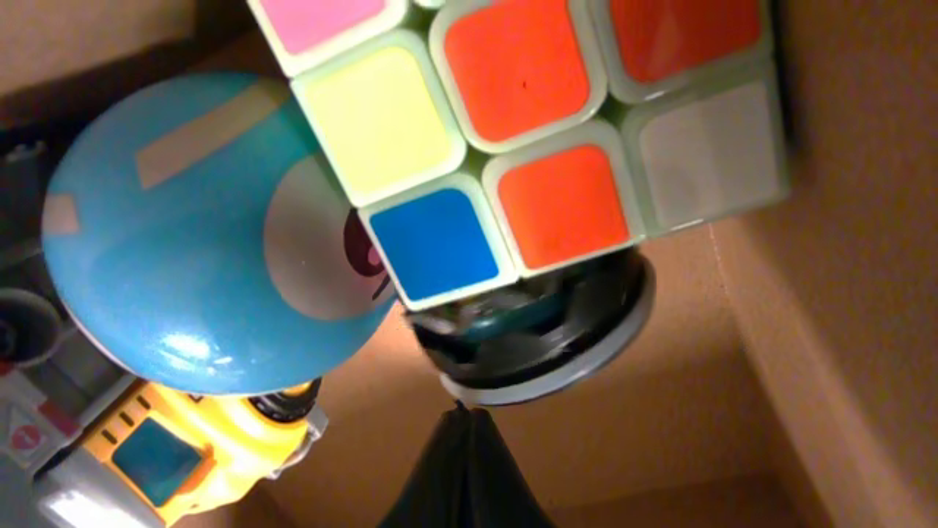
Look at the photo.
<question>If a robot that mixes up left and right were told to grab the one on the left in this view, which of the cube @ (x=373, y=100) or the blue ball would it grab?
[1] the blue ball [2] the cube</question>
<answer>[2] the cube</answer>
<question>In a selfie-style mirrored version of this photo, is the blue ball on the right side?
[1] yes [2] no</question>
<answer>[1] yes</answer>
